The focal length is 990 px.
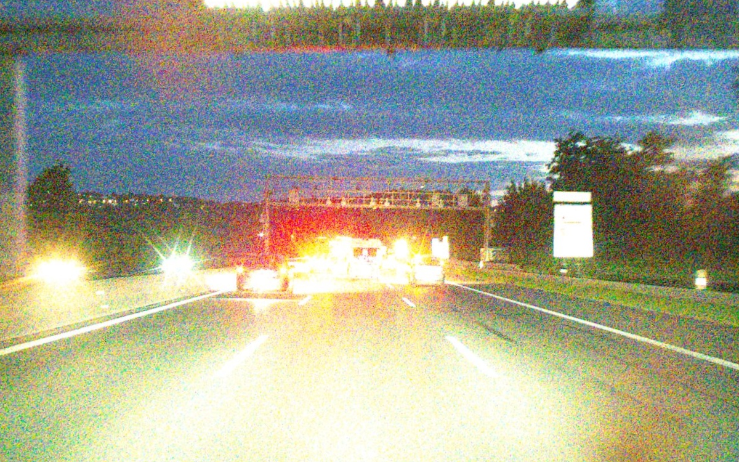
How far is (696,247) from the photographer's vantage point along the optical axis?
42.1m

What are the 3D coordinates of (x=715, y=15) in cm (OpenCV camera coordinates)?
(779, -463, 2246)

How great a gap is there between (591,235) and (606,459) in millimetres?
52824

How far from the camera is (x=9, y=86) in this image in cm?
2255

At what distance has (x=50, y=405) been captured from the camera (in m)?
9.89

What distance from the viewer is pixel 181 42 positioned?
22.6m

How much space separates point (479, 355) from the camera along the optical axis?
49.9 feet

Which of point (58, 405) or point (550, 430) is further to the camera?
point (58, 405)

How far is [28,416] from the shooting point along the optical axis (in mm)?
9104

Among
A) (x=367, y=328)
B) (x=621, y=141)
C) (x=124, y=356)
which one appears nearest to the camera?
(x=124, y=356)

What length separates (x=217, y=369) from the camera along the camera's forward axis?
12879 mm

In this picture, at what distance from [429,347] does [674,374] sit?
462cm

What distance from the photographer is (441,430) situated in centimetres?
869

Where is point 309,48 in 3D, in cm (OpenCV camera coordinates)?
(-136, -390, 2247)

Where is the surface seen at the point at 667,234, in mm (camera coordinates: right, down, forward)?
(13995, 158, 46566)

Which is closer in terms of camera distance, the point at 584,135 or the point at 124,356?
the point at 124,356

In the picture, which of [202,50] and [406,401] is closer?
[406,401]

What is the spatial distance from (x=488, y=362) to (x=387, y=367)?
1.62 meters

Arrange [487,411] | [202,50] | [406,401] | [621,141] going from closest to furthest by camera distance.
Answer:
[487,411] → [406,401] → [202,50] → [621,141]

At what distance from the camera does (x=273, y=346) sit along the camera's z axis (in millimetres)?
16371

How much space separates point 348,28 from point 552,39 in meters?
4.65

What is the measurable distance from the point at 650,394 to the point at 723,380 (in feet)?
6.04

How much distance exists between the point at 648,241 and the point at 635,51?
25999mm
